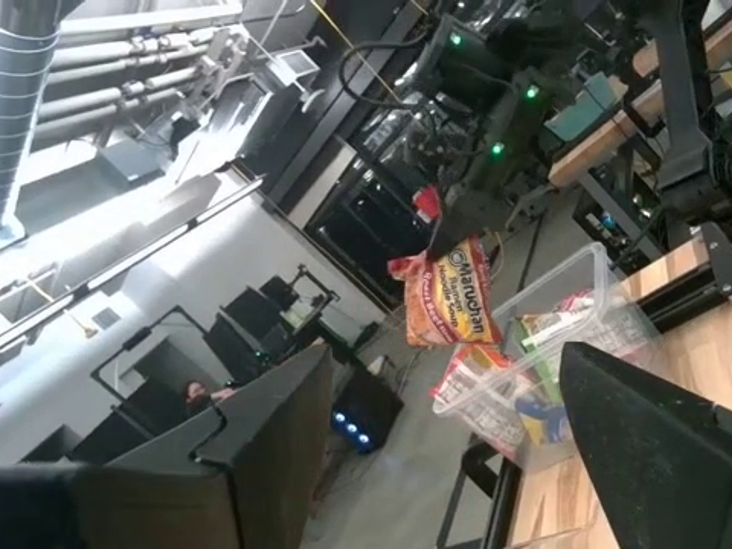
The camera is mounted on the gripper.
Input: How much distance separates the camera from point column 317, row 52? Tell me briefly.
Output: Point column 317, row 52 sits about 4.77 m away.
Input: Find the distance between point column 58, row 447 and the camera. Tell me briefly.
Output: 3.69 m, roughly.
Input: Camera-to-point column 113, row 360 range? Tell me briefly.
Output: It's about 3.86 m away.
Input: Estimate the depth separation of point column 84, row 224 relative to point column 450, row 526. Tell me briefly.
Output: By about 1.33 m.
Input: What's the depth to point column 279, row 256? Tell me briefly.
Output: Close to 5.06 m.
